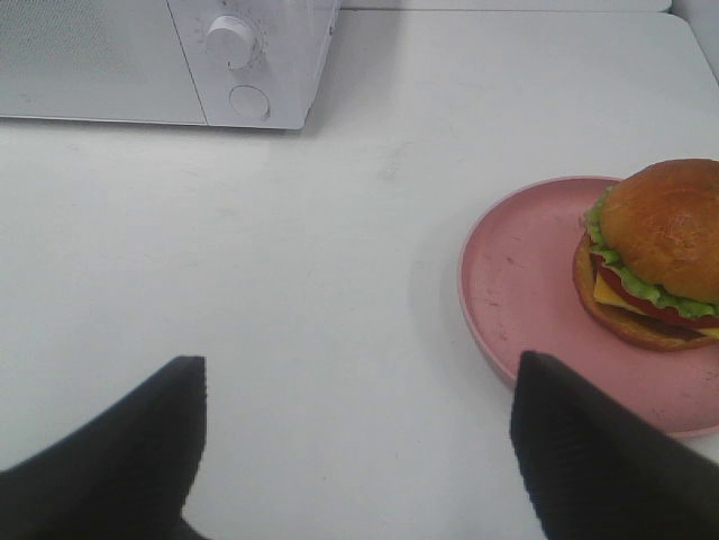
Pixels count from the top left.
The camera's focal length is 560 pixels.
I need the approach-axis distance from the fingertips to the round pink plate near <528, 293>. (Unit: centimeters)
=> Approx. 26.7 cm.
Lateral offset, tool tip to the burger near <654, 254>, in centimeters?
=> 17.7 cm to the right.
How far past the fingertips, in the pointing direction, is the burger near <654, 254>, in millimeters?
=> Approx. 202 mm.
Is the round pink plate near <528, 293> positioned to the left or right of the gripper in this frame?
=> Right.
